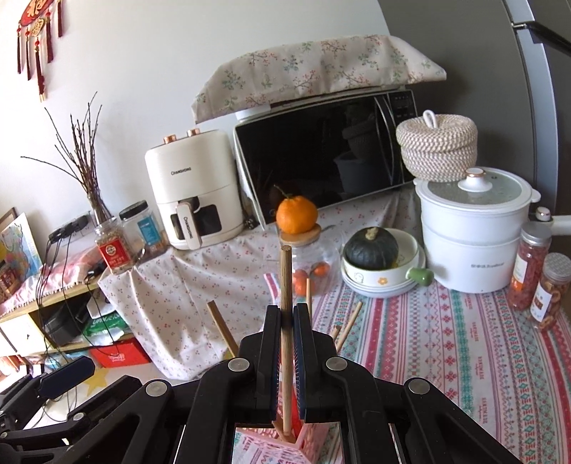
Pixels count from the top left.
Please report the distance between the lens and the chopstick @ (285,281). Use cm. 12.3 centimetres
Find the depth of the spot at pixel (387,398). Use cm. 6.7 centimetres
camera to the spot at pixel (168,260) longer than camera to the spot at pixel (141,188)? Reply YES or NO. NO
